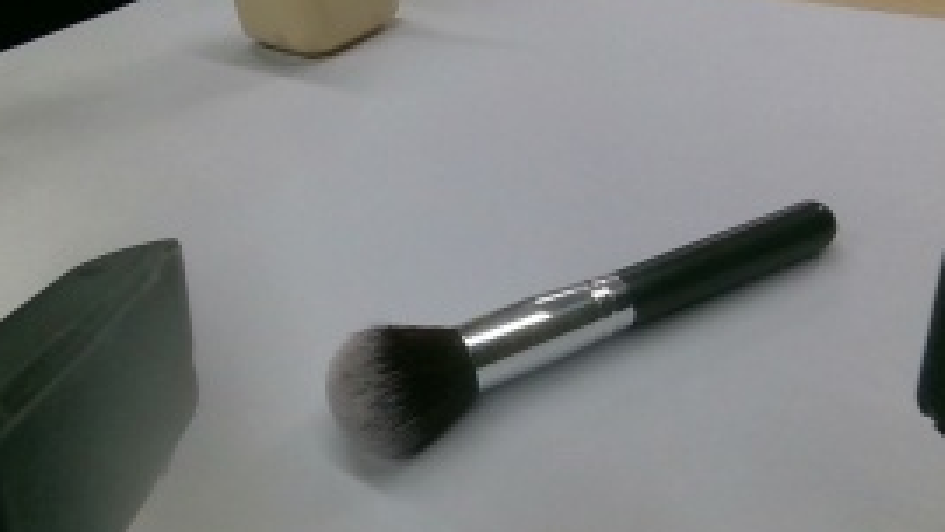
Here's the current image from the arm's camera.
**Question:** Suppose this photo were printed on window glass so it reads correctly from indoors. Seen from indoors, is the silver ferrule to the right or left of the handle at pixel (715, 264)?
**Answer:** left

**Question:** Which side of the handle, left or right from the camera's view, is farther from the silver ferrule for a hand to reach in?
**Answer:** right

